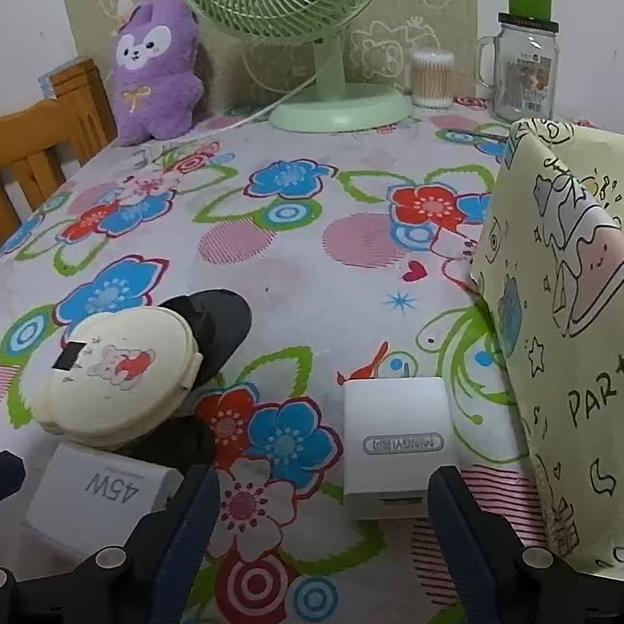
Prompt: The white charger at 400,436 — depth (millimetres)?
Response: roughly 139 mm

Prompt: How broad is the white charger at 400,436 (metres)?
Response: roughly 0.037 m

